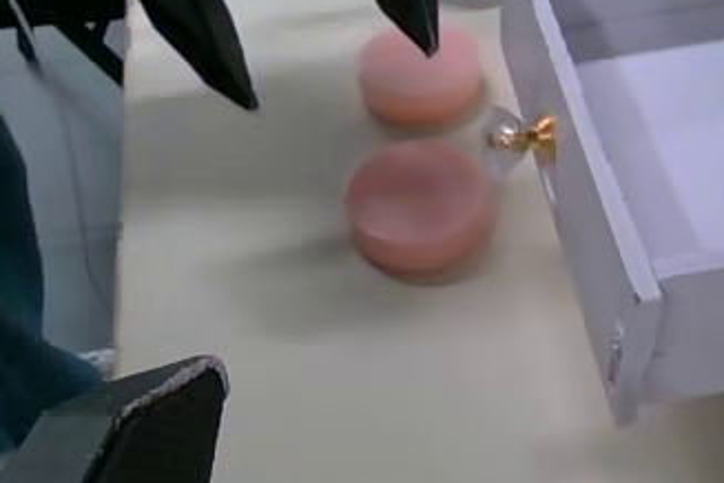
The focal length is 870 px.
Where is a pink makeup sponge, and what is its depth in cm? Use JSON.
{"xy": [410, 89], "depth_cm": 36.0}
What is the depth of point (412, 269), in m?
0.309
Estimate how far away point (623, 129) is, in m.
0.244
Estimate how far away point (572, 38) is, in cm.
26.9
